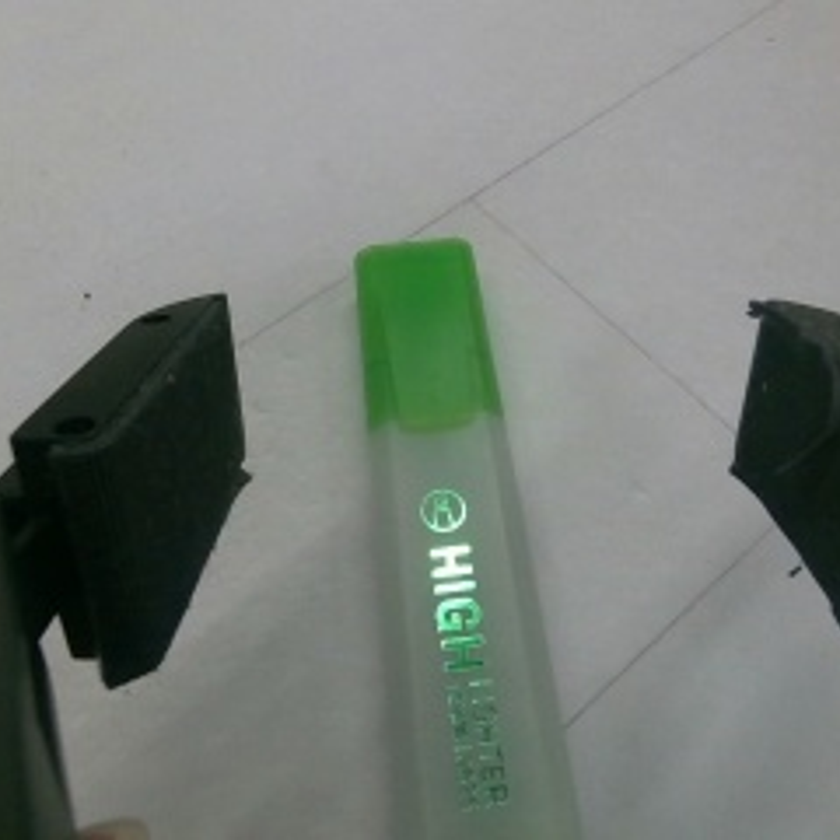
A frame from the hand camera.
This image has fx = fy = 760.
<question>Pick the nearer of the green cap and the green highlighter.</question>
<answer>Depth-wise, of the green cap and the green highlighter, the nearer is the green highlighter.</answer>
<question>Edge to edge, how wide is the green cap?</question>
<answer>The width of the green cap is 0.9 in.</answer>
